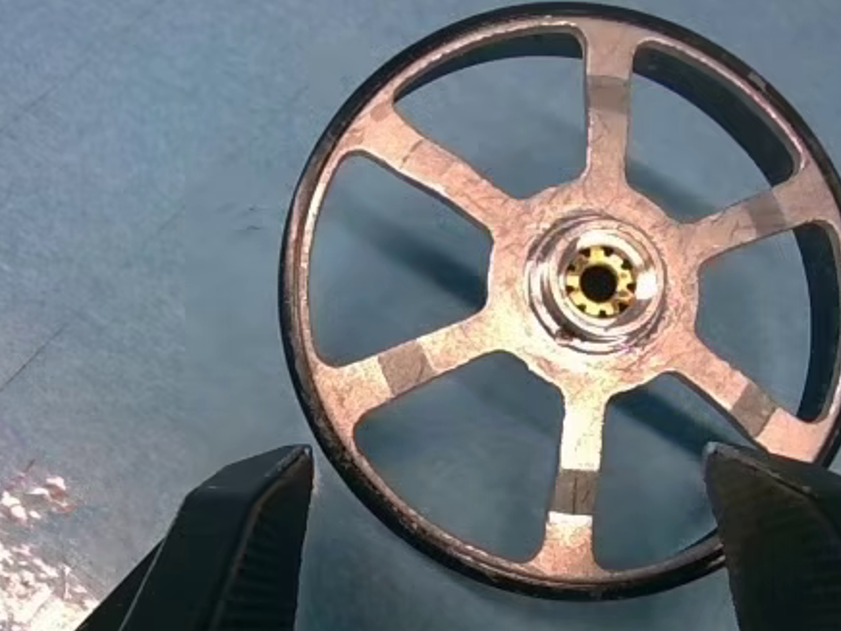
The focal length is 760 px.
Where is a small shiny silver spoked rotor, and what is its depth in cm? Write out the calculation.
Pixel: (593, 269)
Edges: (362, 496), (777, 96)
Apparent span = sqrt((777 - 362)^2 + (496 - 96)^2) = 576 px
Real span: about 8.5 cm
Distance = focal length * real span / apparent span = 760 * 8.5 / 576 = 11.2 cm
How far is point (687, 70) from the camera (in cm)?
11.5
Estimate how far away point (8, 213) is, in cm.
14.5
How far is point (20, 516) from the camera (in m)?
0.13
